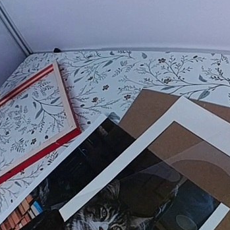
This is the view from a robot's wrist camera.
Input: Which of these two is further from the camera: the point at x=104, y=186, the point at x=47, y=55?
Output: the point at x=47, y=55
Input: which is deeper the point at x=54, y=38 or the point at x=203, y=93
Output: the point at x=54, y=38
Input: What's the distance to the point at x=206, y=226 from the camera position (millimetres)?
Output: ~252 mm
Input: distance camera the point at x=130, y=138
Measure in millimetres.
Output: ~394 mm
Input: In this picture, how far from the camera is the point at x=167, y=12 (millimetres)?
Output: ~467 mm
